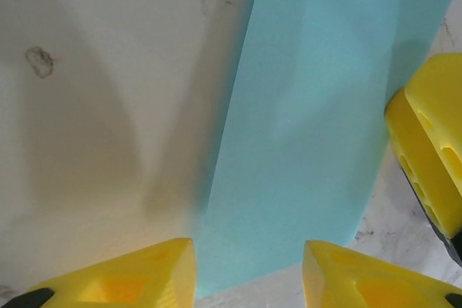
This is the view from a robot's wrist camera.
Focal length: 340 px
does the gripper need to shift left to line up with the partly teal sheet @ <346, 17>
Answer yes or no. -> No.
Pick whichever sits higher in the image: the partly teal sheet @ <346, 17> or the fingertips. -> The partly teal sheet @ <346, 17>.
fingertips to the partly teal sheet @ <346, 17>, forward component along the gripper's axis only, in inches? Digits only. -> 1.7
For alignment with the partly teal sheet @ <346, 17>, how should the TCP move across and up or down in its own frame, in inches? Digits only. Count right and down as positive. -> (1.1, -2.3)
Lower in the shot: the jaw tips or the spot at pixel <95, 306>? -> The spot at pixel <95, 306>.
